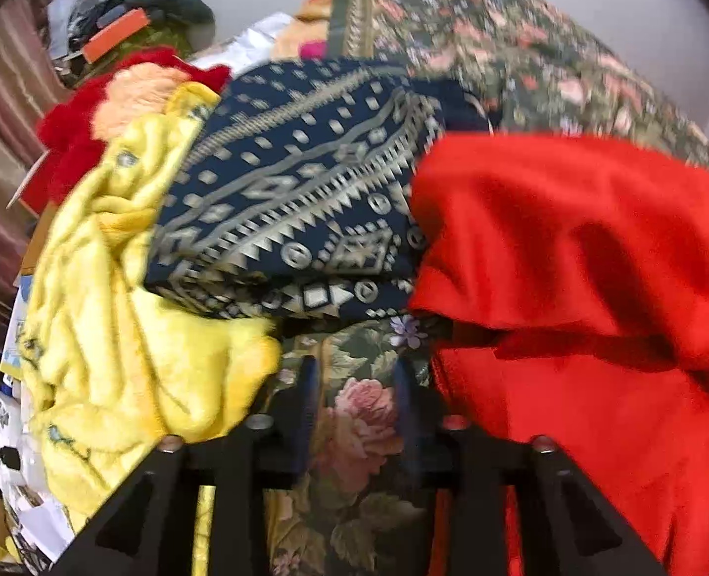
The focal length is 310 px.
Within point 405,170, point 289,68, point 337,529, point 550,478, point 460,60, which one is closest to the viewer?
point 550,478

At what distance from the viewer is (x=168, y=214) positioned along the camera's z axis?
140mm

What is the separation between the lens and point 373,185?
17.3 cm

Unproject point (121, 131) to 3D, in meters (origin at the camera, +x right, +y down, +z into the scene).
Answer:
(-0.256, -0.172, 0.226)

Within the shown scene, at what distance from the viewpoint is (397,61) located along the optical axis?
0.989ft

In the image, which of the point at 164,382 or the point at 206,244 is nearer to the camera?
the point at 206,244

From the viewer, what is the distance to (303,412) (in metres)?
0.086

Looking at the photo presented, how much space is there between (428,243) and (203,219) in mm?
119

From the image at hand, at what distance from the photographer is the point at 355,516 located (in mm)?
117

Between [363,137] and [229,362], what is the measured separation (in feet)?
0.548

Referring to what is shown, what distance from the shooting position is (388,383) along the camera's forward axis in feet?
0.470

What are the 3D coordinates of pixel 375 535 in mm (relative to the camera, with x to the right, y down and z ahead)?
(10, 120, 111)

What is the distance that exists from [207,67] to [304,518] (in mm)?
691

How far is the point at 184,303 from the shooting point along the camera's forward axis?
160mm

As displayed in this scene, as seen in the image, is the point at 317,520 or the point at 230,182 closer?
the point at 317,520

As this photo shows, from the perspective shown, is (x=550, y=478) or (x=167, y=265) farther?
(x=167, y=265)

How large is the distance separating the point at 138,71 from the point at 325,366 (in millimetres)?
433

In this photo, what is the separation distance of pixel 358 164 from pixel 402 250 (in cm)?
6.4

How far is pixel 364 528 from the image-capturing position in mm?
114

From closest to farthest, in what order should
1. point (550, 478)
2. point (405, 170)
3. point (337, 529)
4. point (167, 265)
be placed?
point (550, 478) < point (337, 529) < point (167, 265) < point (405, 170)

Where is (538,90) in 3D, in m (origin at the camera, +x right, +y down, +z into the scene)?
(0.177, -0.191, 0.206)

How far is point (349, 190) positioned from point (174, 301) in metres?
0.122

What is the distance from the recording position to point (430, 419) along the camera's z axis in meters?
0.082
